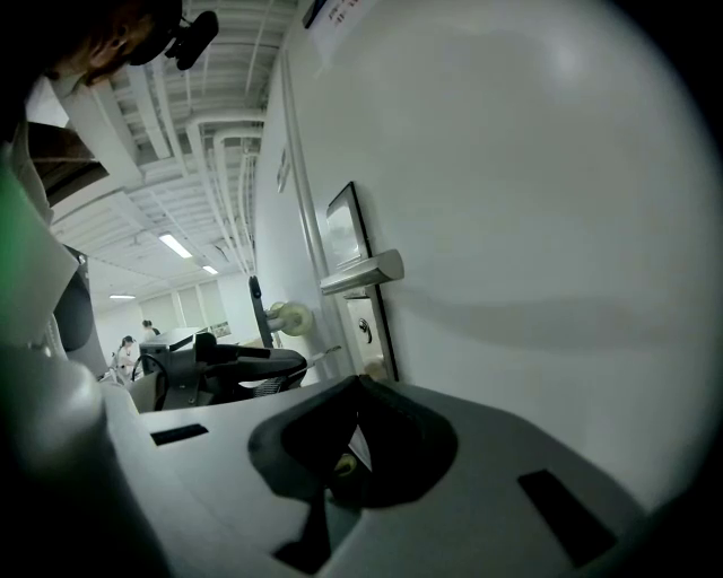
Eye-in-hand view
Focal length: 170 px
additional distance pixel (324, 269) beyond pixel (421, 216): 21.3 cm
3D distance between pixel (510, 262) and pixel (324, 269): 31.6 cm
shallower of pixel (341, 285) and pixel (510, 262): Pixel (510, 262)
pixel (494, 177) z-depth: 8.5 cm
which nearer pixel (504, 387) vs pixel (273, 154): Pixel (504, 387)
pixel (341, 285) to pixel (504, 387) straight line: 17.2 cm
